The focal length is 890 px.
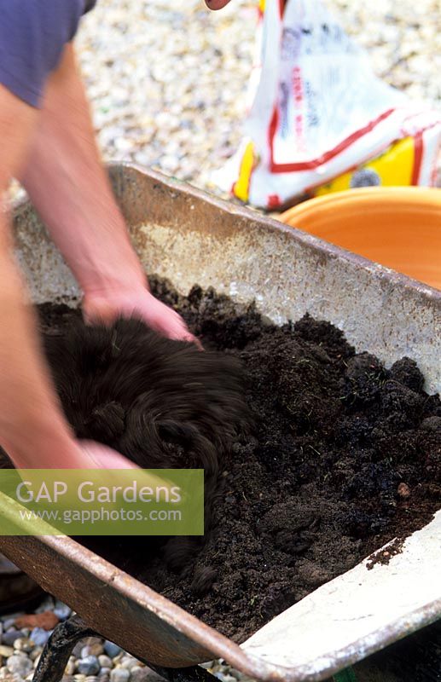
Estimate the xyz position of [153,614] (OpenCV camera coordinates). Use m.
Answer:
(-0.09, 0.38, 1.25)

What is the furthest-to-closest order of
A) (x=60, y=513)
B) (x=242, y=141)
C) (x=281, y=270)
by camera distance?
(x=242, y=141), (x=281, y=270), (x=60, y=513)

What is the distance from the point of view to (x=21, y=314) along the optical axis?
1.39m

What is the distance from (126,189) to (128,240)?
350mm

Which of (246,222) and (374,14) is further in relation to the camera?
(374,14)

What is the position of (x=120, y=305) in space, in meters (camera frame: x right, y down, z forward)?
(-0.22, -0.08, 1.98)

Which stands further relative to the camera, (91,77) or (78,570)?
(91,77)

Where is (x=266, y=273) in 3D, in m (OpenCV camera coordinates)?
(0.11, -0.17, 2.19)

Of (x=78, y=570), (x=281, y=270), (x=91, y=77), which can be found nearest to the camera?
(x=78, y=570)

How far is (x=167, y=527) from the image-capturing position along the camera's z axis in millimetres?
1659

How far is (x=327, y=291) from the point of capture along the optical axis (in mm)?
2076

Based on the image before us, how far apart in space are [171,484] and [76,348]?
42cm

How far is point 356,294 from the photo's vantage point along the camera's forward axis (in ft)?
6.61

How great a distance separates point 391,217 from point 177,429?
3.58ft

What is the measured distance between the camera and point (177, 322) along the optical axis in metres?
2.01

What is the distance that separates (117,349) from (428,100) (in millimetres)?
2819

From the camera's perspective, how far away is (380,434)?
1774 millimetres

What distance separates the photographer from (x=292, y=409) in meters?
1.86

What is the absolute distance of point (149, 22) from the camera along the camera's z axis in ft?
15.8

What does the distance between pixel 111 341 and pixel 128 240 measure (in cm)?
28

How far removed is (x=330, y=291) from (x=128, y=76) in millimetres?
2814

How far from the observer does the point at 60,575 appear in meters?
1.42

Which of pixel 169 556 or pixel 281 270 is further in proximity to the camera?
pixel 281 270
